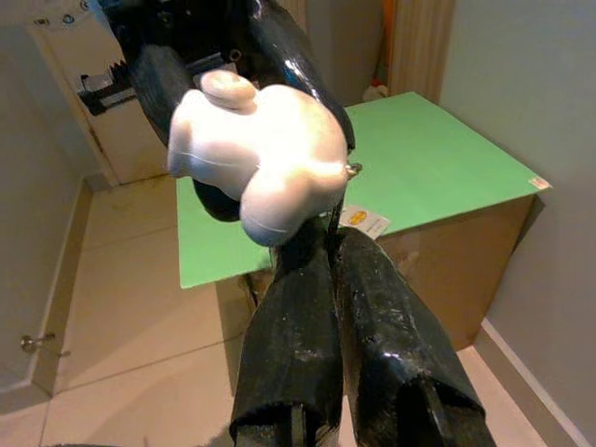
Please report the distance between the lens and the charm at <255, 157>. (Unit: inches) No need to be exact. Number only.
3
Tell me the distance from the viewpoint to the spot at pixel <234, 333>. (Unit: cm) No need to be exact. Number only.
103
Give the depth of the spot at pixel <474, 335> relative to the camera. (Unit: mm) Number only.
850
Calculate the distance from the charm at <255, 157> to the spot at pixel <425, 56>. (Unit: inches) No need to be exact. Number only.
38
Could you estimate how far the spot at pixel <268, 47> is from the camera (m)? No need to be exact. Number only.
0.12
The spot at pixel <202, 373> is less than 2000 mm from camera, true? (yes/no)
Yes.
